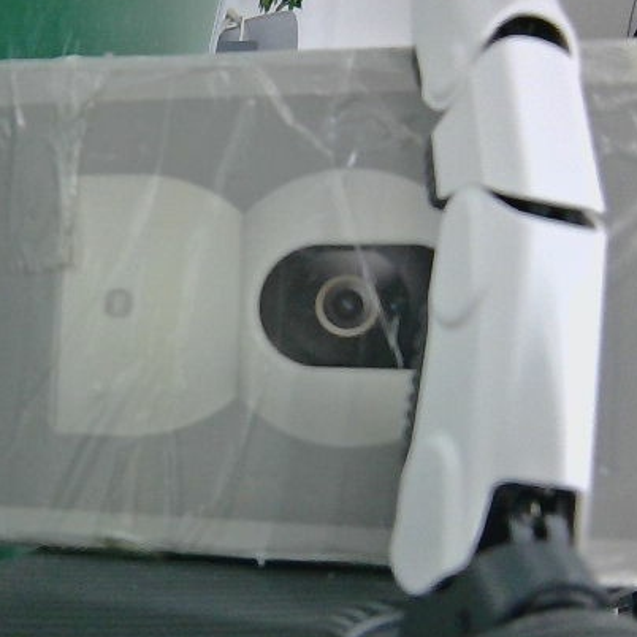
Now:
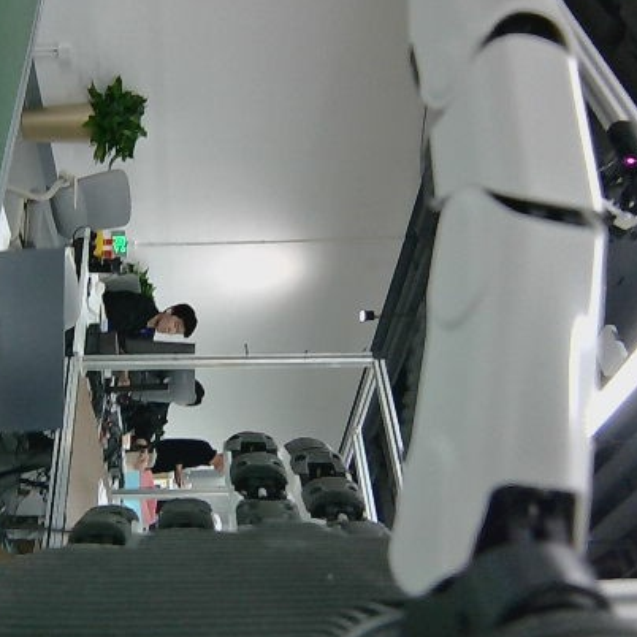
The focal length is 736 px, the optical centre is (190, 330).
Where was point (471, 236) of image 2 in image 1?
moved
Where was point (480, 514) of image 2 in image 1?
on the gripper
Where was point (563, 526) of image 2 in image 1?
on the gripper
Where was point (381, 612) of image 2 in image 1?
on the gripper
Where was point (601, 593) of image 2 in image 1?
on the gripper
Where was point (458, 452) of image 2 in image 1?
on the gripper
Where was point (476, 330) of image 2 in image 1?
on the gripper
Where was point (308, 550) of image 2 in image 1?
on the gripper
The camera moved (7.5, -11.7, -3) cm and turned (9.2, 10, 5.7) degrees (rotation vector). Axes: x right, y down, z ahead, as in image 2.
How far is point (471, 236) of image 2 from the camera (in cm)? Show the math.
Match in image 1: it moved, so can't triangulate
Depth ≈ 10.9 cm
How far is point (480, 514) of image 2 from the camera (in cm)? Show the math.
Match in image 1: it moves with the camera, so can't triangulate
Depth ≈ 8.5 cm
